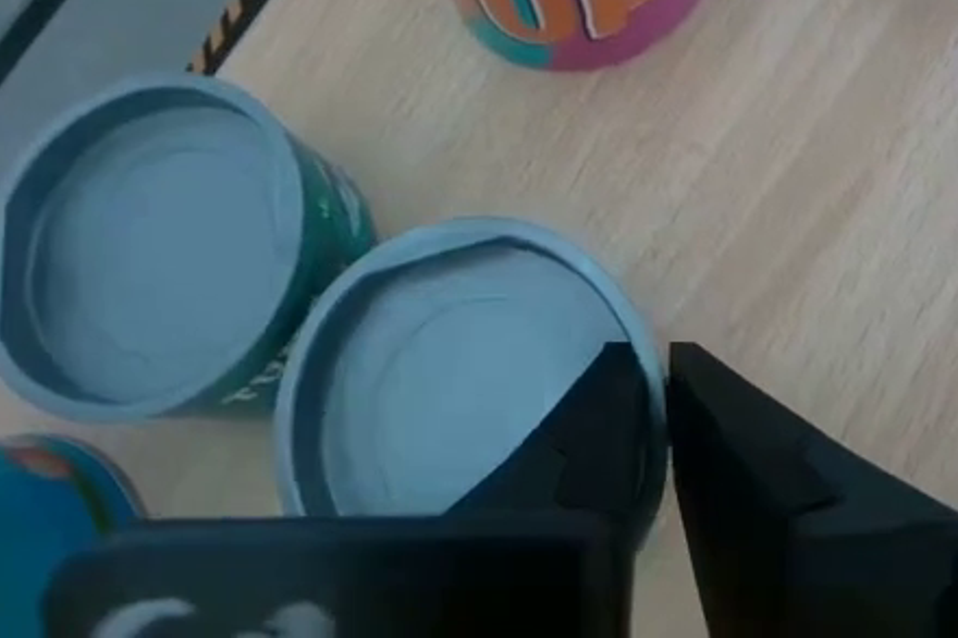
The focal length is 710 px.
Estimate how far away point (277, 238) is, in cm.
12.1
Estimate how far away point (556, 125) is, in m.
0.153
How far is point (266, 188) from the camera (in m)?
0.125
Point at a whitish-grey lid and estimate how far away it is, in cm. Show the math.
Position in the image: (140, 238)
Endpoints: (31, 399), (250, 98)
Size in the image = √((250 − 31)² + (399 − 98)²) = 372 px
True size ≈ 6.5 cm
Depth = focal length × true size / size in the image = 710 × 6.5 / 372 = 12.4 cm
